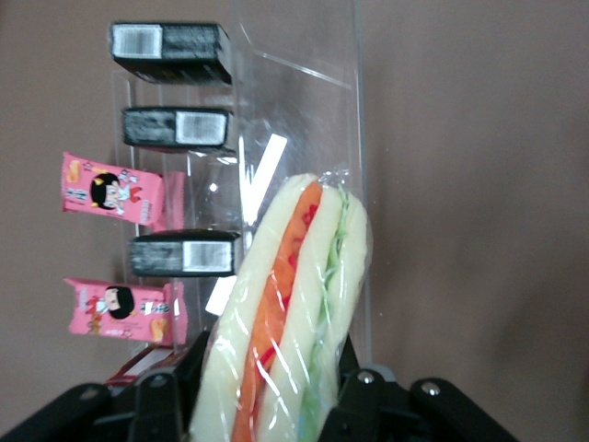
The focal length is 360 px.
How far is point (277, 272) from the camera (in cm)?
14.4
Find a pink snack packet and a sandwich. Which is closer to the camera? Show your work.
Pink snack packet: pixel (125, 312), depth: about 32.7 cm
Sandwich: pixel (269, 382), depth: about 12.4 cm
Comparison: 12.4 < 32.7
Closer: sandwich
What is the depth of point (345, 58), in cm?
21.2
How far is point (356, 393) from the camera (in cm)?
9.8
